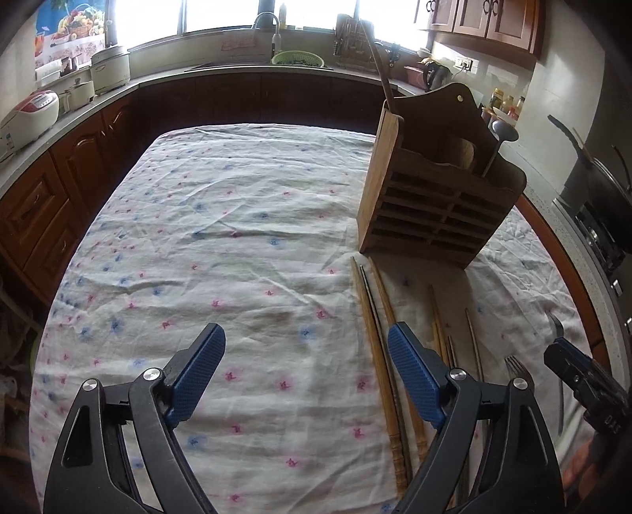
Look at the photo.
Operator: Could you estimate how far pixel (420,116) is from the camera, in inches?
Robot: 7.1 in.
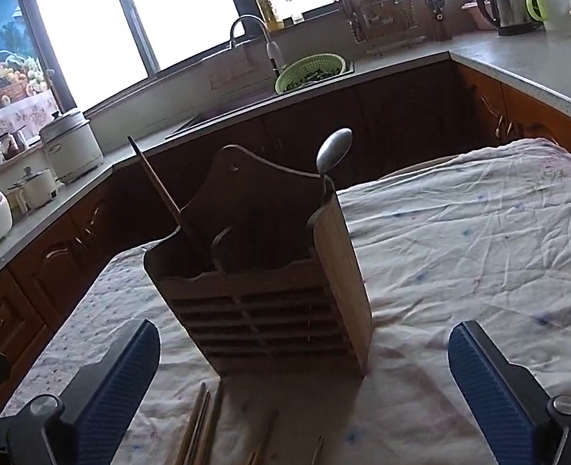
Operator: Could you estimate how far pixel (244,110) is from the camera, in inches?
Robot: 55.5 in.
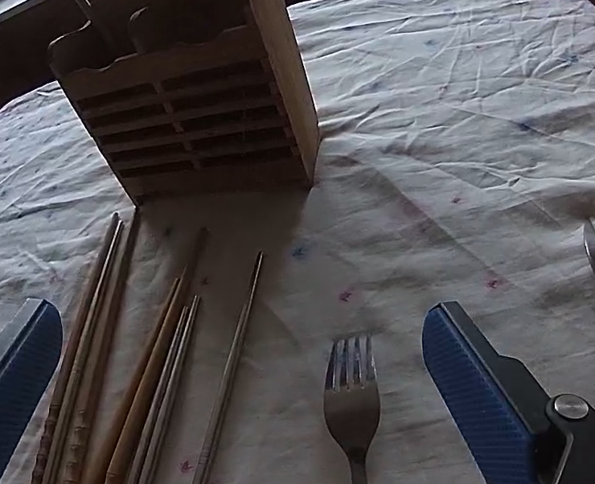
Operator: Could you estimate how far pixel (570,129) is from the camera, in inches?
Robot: 11.2 in.
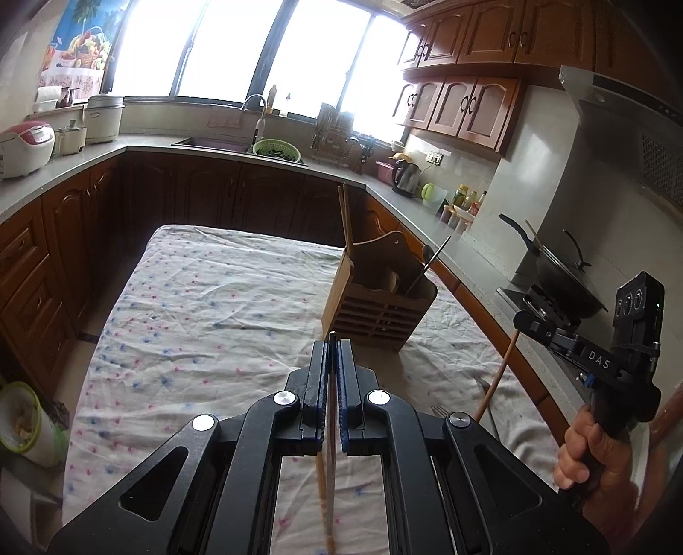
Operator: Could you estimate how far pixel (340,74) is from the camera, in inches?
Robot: 64.3 in.
